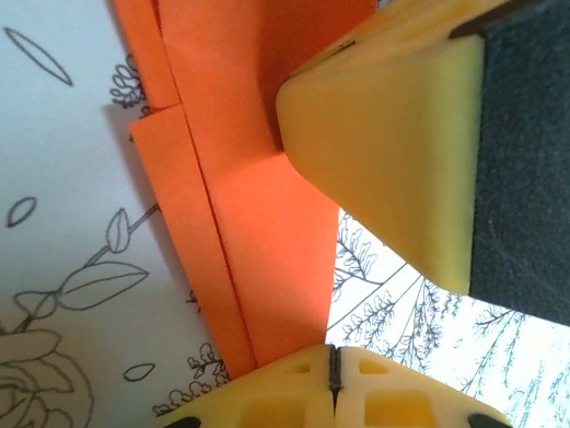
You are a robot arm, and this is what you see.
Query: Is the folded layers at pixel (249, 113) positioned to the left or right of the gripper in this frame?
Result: Left.
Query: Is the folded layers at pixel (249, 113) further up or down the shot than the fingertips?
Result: Up.
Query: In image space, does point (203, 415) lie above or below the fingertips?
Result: Below.
